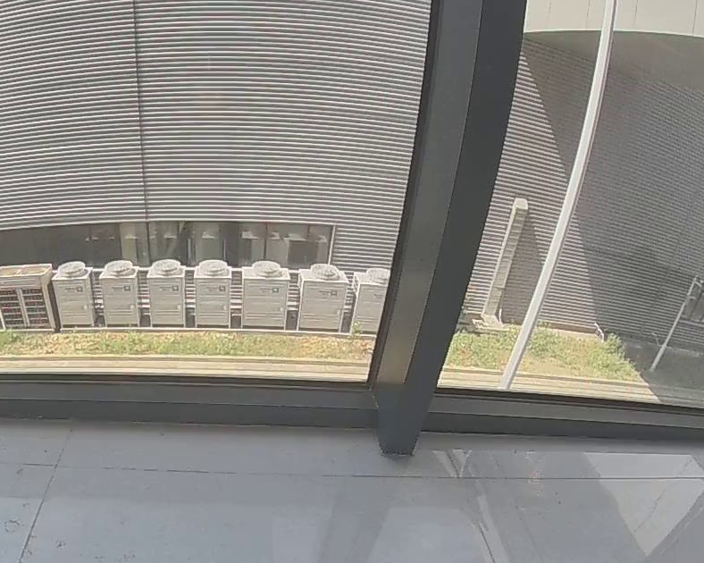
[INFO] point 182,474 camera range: 29.3 inches
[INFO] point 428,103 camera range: 32.6 inches
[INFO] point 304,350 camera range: 38.4 inches
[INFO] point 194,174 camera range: 31.7 inches
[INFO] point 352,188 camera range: 34.4 inches
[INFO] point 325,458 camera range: 34.0 inches
